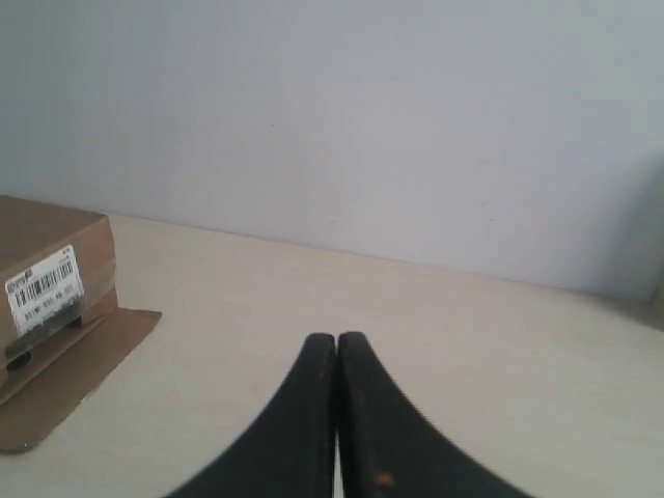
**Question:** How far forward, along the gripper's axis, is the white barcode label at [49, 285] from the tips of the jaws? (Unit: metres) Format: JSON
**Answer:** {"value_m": 0.284}

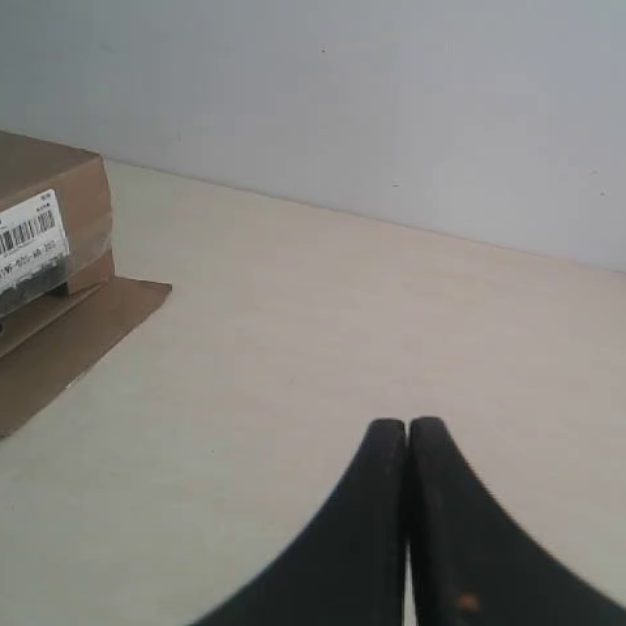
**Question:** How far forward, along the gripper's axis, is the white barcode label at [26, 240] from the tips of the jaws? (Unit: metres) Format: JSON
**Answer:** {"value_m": 0.297}

